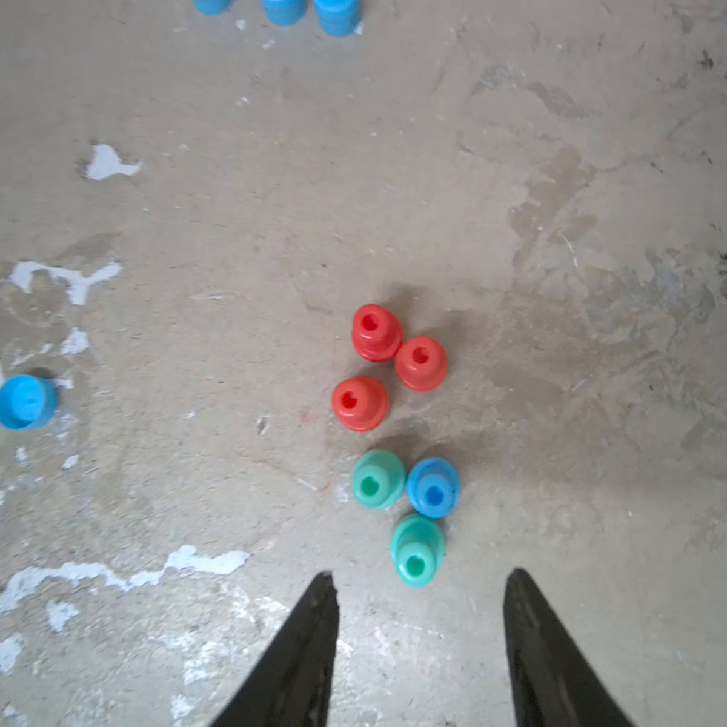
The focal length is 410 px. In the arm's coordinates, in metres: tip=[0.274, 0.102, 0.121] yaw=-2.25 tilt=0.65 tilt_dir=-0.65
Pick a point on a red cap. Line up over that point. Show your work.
Red cap: pixel (422, 359)
Spot straight below the gripper: (423, 520)
Error right in the picture ≈ -0.001 m
Error up in the picture ≈ 0.068 m
Picture right, in the arm's axes = (cos(yaw), sin(yaw)) = (cos(-2.25), sin(-2.25)) = (-0.628, -0.778)
Picture up, in the arm's axes = (-sin(yaw), cos(yaw)) = (0.778, -0.628)
Move = error right × picture right + error up × picture up = -0.001 × (-0.628, -0.778) + 0.068 × (0.778, -0.628) = (0.054, -0.042) m
New position = tip + move = (0.274, 0.102) + (0.054, -0.042) = (0.328, 0.060) m
Length of the move = √(0.054² + (-0.042)²) = 0.068 m
Lined up before the move (within 0.02 m)? 0.068 ≥ 0.02, so no
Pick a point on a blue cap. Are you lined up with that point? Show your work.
Blue cap: pixel (26, 397)
Spot straight below the gripper: (423, 520)
Error right in the picture ≈ -0.205 m
Error up in the picture ≈ 0.052 m
Picture right, in the arm's axes = (cos(yaw), sin(yaw)) = (cos(-2.25), sin(-2.25)) = (-0.628, -0.778)
Picture up, in the arm's axes = (-sin(yaw), cos(yaw)) = (0.778, -0.628)
Move = error right × picture right + error up × picture up = -0.205 × (-0.628, -0.778) + 0.052 × (0.778, -0.628) = (0.169, 0.127) m
New position = tip + move = (0.274, 0.102) + (0.169, 0.127) = (0.443, 0.229) m
Length of the move = √(0.169² + 0.127²) = 0.211 m
Lined up (within 0.02 m)? 0.211 ≥ 0.02, so no
